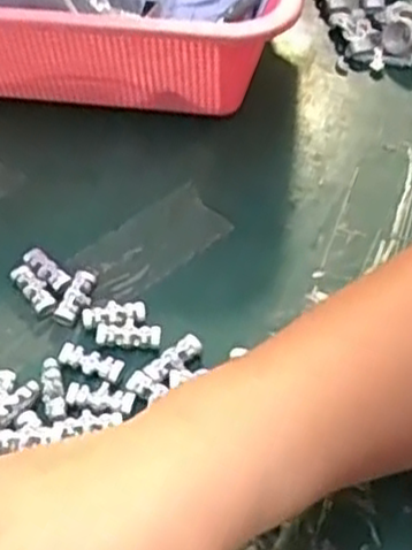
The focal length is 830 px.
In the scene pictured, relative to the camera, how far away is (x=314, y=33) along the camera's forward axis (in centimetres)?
55.9

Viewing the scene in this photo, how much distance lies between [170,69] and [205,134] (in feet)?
0.182

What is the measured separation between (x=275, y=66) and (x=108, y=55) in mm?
139

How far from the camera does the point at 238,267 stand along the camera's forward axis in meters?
0.426

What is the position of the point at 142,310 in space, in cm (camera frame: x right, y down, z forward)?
(-3.1, 1.7, 39.6)

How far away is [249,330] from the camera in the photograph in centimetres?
39.7

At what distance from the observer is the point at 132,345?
388 mm

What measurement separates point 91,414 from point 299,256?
142mm

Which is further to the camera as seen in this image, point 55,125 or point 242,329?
point 55,125

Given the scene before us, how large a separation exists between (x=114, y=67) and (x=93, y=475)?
27.7 cm

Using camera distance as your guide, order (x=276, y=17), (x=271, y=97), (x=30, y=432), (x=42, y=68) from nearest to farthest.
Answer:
(x=30, y=432) → (x=276, y=17) → (x=42, y=68) → (x=271, y=97)

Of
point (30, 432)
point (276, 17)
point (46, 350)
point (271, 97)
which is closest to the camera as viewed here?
point (30, 432)

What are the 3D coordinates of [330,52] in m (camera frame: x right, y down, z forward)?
(0.081, -0.145, 0.547)

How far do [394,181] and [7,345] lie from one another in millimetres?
231

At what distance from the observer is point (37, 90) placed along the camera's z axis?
0.496 metres

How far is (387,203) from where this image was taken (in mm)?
461

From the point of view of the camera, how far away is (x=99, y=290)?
0.411 meters

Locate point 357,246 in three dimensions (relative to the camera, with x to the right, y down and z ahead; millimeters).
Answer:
(77, -15, 436)

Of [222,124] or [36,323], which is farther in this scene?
[222,124]

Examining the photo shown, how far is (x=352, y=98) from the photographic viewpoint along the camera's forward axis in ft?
1.710

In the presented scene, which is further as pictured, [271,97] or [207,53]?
[271,97]

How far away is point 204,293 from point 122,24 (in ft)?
0.477

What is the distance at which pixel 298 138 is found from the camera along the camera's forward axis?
0.492 m
